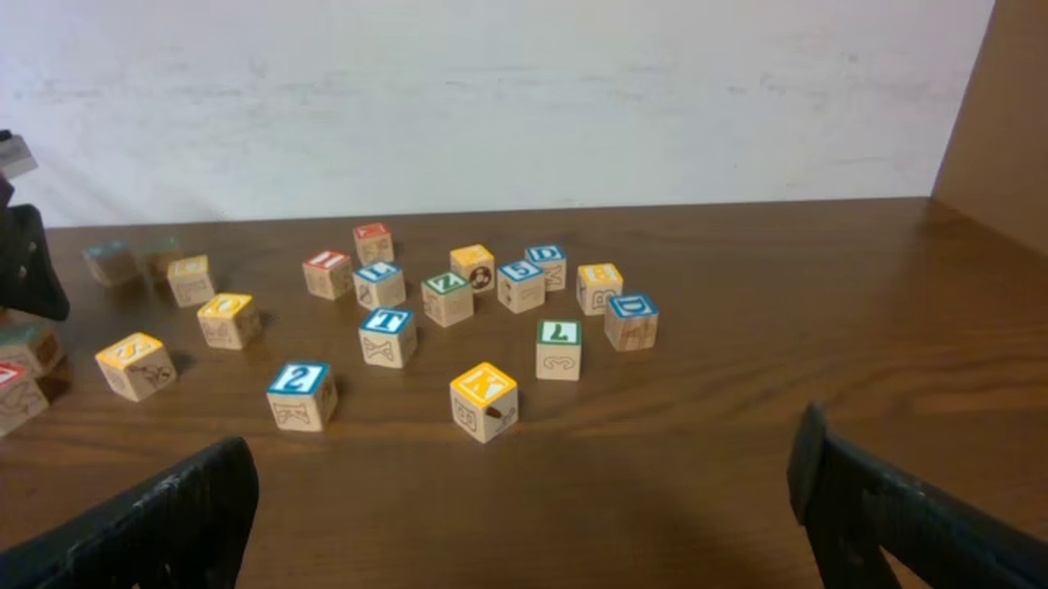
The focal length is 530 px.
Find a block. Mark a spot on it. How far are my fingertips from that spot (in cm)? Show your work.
Where the fingertips would meet: pixel (517, 487), depth ≈ 9.5 cm
Block: pixel (485, 409), depth ≈ 30.4 cm
Ahead = object depth − fingertip depth = 30.4 − 9.5 = 20.9 cm
Right of the fingertips ≈ -1.9 cm
Down from the fingertips ≈ 3.2 cm
Total distance = √(ahead² + right² + down²) = √(20.9² + (-1.9)² + 3.2²) = 21.2 cm
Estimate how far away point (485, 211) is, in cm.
62.2
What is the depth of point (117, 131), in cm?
54.8
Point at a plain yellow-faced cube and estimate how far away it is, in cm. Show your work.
Pixel: (598, 283)
Edges: (600, 264), (600, 313)
Span in pixels = 313 − 264 = 49 px
Real span ≈ 4.0 cm
Depth = focal length × real span / span in pixels = 530 × 4.0 / 49 = 43.3 cm
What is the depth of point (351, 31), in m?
0.517
